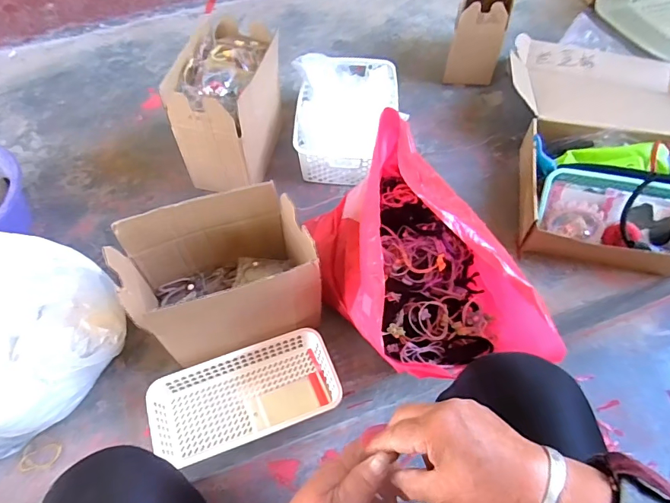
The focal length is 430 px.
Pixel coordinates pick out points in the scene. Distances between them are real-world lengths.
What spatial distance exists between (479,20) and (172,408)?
3.141ft

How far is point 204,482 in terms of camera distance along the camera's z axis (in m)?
0.728

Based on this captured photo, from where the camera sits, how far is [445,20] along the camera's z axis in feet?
4.019

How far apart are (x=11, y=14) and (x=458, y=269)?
1305 millimetres

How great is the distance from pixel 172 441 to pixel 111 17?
3.918 ft

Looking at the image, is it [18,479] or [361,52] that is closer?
[18,479]

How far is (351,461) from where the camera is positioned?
0.337m

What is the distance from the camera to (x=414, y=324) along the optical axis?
614 millimetres

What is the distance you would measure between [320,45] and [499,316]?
0.895 metres

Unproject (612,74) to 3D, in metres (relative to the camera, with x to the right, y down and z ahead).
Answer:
(0.665, -0.422, 1.102)

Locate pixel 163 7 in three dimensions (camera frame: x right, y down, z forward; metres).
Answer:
(-0.502, -0.705, 1.262)

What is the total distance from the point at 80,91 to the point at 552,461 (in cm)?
121.9

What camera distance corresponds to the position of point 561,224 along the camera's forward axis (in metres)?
0.745

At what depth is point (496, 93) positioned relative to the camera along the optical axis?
105.4 centimetres

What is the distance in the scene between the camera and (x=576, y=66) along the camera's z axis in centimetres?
111.3

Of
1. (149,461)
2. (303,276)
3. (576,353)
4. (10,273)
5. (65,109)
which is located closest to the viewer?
(149,461)

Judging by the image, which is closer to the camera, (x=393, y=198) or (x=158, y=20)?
(x=393, y=198)

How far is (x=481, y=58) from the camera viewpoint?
1006 millimetres

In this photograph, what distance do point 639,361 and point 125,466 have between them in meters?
0.957

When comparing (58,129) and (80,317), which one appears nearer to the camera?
(80,317)

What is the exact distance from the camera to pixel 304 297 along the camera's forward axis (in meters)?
0.597

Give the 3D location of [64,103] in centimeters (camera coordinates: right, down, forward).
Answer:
(-66.2, -36.1, 103.4)

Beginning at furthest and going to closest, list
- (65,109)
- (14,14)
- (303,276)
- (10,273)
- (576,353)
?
(14,14)
(65,109)
(576,353)
(10,273)
(303,276)
